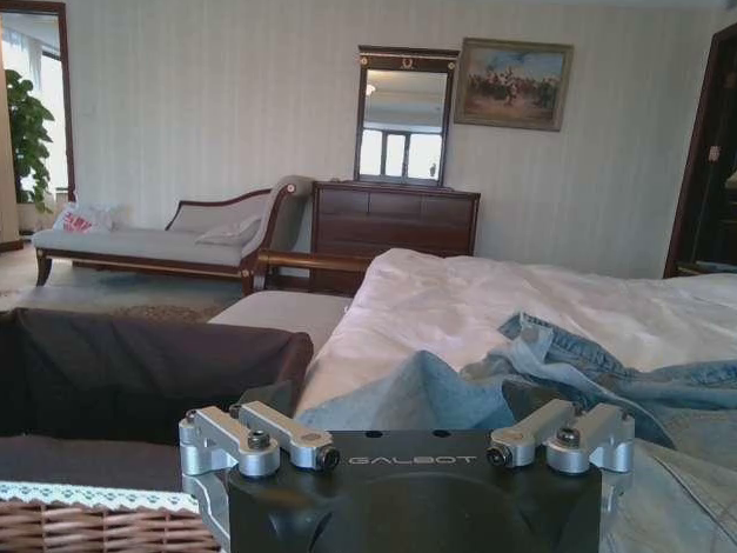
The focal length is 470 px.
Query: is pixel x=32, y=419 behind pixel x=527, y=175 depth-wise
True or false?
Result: False.
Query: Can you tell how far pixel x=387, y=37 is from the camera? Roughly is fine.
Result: Around 3.5 meters.
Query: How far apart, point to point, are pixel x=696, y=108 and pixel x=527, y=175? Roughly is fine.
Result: Around 1.3 meters.
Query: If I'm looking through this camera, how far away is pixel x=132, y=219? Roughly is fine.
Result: Around 3.9 meters.
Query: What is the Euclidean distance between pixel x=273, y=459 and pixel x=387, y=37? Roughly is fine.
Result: Around 3.8 meters.
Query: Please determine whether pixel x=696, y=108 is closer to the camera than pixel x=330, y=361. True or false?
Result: False.
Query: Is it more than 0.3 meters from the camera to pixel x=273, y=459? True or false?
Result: False.
